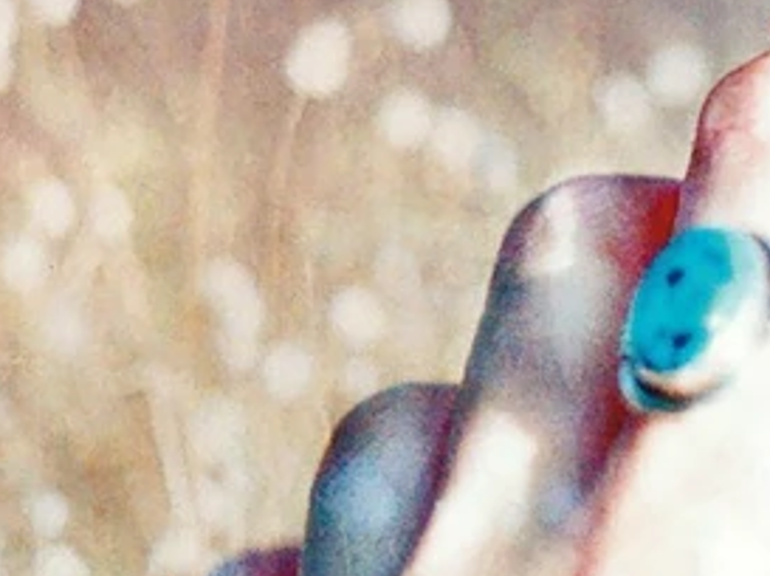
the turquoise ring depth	11.7 inches
